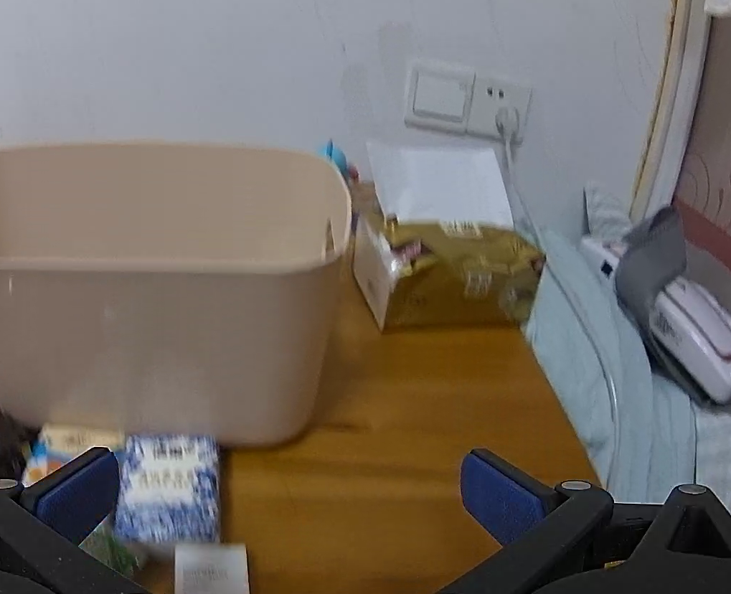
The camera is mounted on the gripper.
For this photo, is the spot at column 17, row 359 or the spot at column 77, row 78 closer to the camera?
spot at column 17, row 359

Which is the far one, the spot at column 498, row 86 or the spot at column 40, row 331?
spot at column 498, row 86

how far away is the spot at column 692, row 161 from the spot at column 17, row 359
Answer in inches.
33.1

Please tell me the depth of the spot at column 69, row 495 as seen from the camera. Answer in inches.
3.6

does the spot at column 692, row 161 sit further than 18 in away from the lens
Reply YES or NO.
YES.

